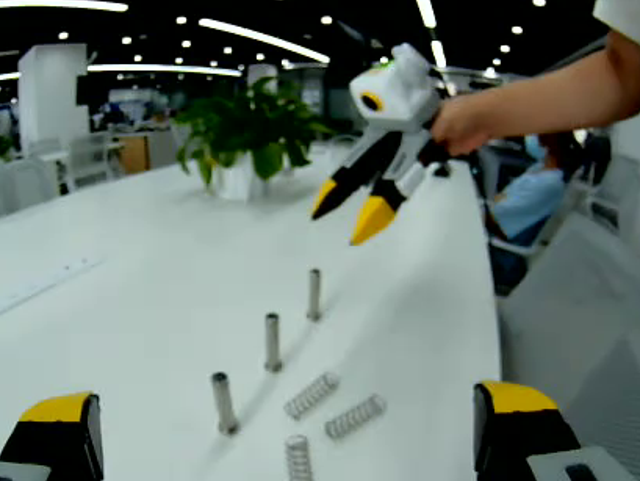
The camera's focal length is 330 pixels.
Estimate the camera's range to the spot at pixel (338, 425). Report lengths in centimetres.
~22.6 cm.
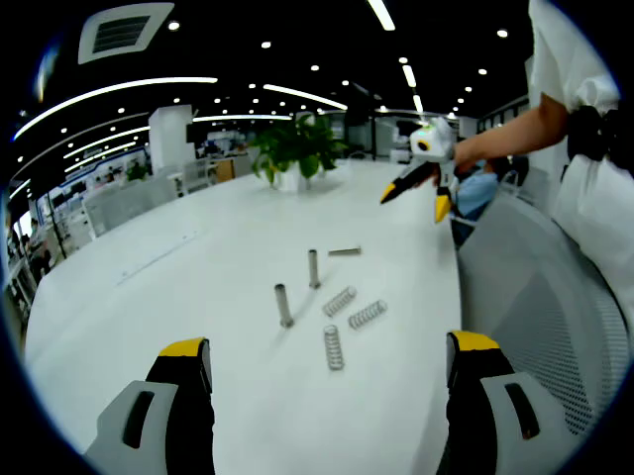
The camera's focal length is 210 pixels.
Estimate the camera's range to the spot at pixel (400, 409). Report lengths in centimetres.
~13.3 cm.
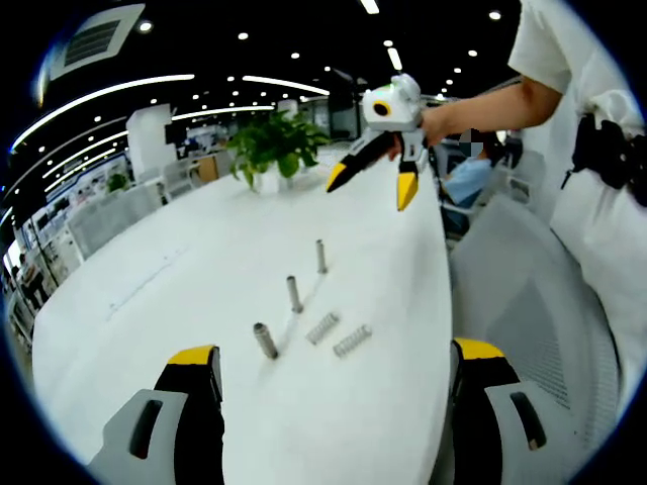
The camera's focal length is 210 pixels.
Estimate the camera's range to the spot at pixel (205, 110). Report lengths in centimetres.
~424.5 cm.
